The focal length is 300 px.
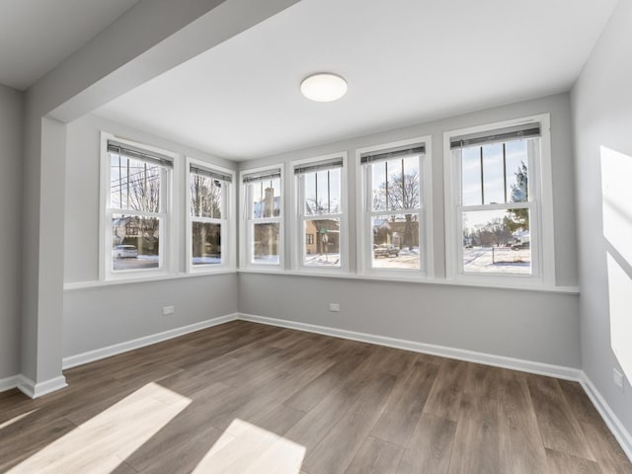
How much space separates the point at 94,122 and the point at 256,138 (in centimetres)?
174

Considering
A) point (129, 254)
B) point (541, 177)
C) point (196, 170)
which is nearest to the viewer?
point (541, 177)

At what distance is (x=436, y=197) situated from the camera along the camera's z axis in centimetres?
337

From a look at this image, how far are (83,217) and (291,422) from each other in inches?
113

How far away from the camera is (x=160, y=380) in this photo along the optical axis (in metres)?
2.72

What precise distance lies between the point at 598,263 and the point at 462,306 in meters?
1.24

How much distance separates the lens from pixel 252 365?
3066mm

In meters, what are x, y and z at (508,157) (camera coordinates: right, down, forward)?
(1.96, -0.81, 3.11)

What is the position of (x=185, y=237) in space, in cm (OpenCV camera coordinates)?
(-178, 1, 413)

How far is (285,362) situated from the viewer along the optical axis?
3145mm

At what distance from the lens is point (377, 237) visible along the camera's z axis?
12.6 ft

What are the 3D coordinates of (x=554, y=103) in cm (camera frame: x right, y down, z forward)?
(223, -125, 284)

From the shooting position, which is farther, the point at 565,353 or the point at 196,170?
the point at 196,170

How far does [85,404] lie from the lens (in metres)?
2.31

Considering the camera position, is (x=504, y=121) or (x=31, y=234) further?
(x=504, y=121)

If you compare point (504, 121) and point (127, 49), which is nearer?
point (127, 49)

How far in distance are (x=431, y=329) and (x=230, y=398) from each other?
2.19m

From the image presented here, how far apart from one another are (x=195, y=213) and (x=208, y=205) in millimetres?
290

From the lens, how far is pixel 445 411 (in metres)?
2.22

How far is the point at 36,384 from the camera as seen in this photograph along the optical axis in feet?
7.95

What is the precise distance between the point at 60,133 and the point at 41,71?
18.3 inches

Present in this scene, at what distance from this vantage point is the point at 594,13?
1.86 metres

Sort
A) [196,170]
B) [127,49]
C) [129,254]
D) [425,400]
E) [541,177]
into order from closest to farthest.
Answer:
[127,49], [425,400], [541,177], [129,254], [196,170]
